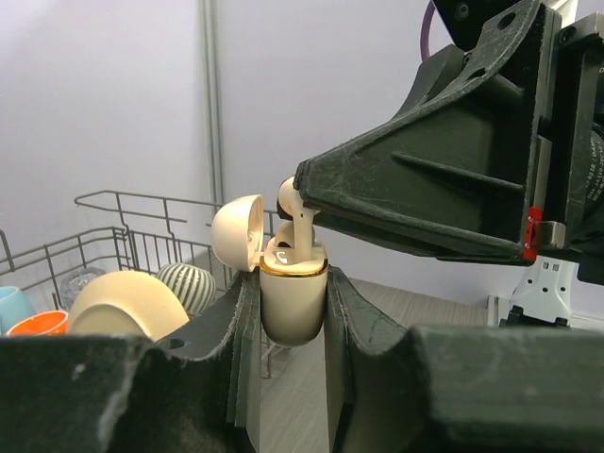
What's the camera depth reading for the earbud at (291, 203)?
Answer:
12.1 centimetres
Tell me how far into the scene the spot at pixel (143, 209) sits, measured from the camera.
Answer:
82.9 centimetres
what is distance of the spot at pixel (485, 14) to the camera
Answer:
18.1 centimetres
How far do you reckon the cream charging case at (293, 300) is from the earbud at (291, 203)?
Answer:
3.1 centimetres
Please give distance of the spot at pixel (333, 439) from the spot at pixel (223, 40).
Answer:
99.8 centimetres
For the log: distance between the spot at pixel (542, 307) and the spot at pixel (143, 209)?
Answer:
76.6 centimetres
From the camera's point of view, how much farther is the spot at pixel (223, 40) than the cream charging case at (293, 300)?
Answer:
80.4 centimetres
